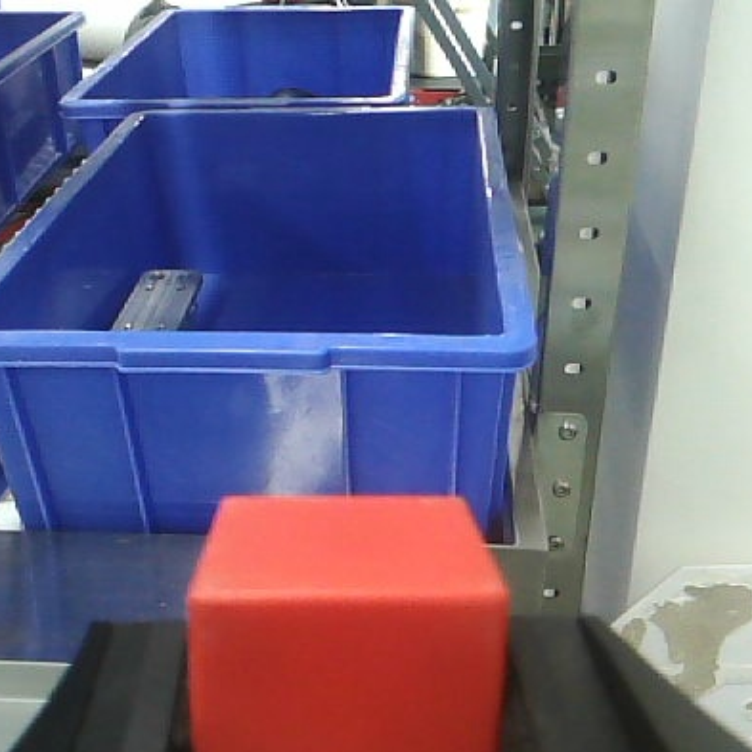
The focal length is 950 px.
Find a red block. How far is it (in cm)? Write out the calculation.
Pixel: (349, 617)
Endpoints: (190, 683), (502, 683)
Size in the image = 502 - 190 = 312 px
Physical size ~ 3.2 cm
Depth = focal length * physical size / size in the image = 950 * 3.2 / 312 = 9.7 cm
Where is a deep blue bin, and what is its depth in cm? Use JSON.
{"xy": [0, 67], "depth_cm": 104.9}
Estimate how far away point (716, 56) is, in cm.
64.6
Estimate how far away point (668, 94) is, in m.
0.710
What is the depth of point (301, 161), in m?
0.900
